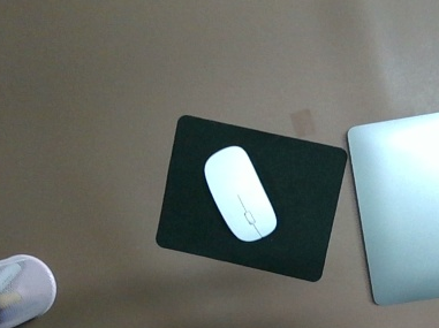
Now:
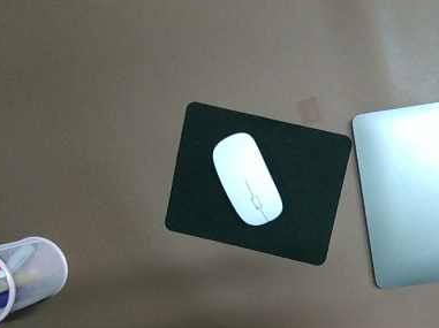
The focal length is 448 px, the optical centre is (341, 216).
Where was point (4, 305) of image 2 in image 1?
out of view
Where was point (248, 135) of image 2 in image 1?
[240, 148]
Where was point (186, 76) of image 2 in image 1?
[176, 89]
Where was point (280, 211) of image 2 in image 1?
[274, 226]
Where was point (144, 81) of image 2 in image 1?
[134, 94]
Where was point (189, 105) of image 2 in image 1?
[180, 118]
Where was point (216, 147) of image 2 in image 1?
[207, 161]
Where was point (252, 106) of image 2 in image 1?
[245, 119]
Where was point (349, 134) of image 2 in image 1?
[344, 146]
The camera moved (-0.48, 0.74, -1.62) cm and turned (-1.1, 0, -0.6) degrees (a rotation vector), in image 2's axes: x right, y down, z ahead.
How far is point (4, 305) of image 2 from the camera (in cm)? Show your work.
In image 1: out of view, so can't triangulate
Depth ≈ 49.2 cm
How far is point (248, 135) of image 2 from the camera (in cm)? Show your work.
In image 1: (240, 148)
Lens distortion: small
Corrected for the turn = (240, 148) rotated by (1.1, 0, 0.6) degrees = (240, 138)
Shift in x = 240 - 248 = -8 px, too small to triangulate
Depth ≈ 52.6 cm
